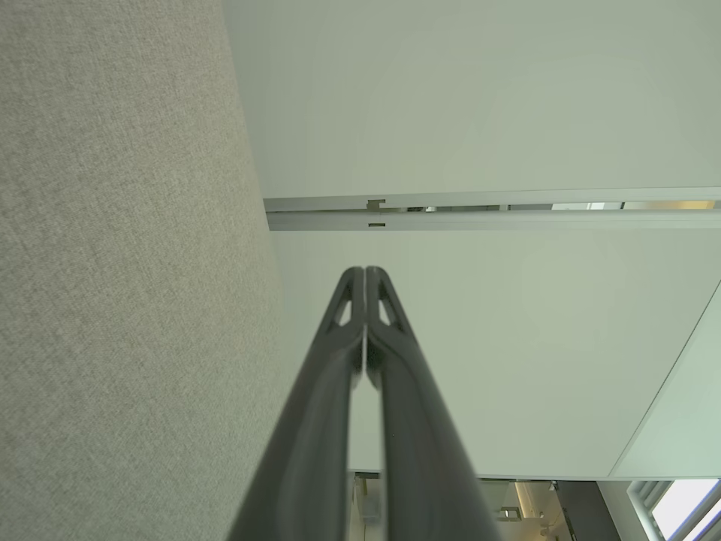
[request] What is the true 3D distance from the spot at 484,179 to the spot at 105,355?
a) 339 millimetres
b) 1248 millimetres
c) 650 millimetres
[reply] c)
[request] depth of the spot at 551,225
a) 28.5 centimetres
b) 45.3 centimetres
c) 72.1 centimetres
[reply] c)
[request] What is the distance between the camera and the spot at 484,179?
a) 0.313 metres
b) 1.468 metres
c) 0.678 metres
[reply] c)
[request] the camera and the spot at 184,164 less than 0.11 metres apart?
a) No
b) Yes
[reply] a)
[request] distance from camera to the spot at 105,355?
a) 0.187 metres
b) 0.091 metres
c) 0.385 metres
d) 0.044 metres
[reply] a)
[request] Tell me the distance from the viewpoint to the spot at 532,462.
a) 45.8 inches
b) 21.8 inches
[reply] a)
